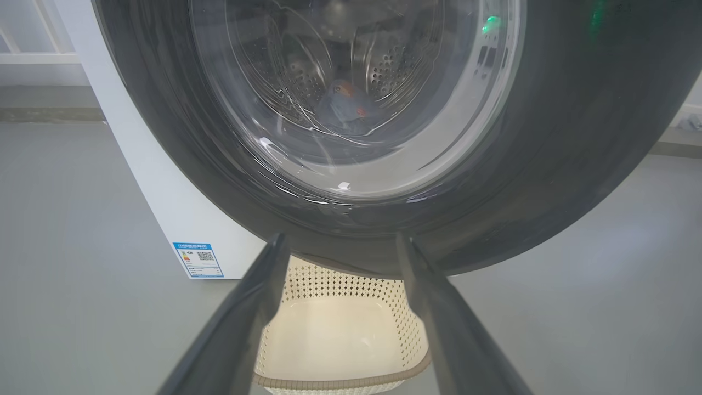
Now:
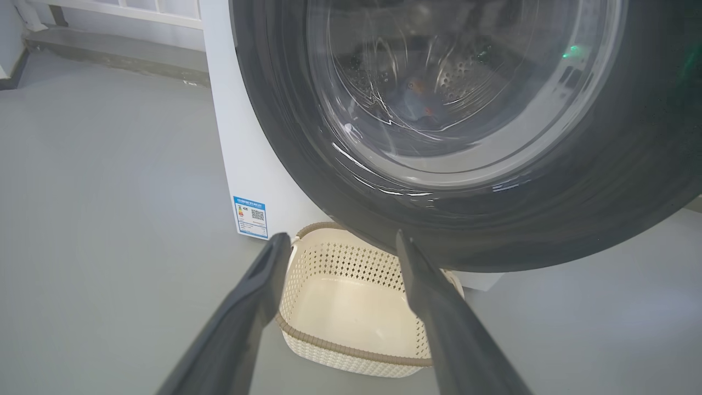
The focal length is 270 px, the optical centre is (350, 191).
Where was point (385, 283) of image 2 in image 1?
[357, 293]
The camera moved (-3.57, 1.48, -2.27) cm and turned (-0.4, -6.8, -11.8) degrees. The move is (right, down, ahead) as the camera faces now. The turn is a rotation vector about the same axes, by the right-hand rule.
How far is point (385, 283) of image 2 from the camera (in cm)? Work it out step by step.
Match in image 1: (357, 293)
Lens distortion: small
With the camera's turn undone = (357, 293) rotated by (0.4, 6.8, 11.8) degrees = (368, 294)
Parallax in x = 368 − 385 = -17 px
Pixels from centre = 368 − 350 = 18 px
Depth = (focal length × move right − pixels from centre × move ahead) ÷ parallax = (270 × (-3.57) − 18 × (-2.27)) ÷ (-17) = (-963.9 − (-40.86)) ÷ (-17) = -923.04 ÷ (-17) = 54.3 cm
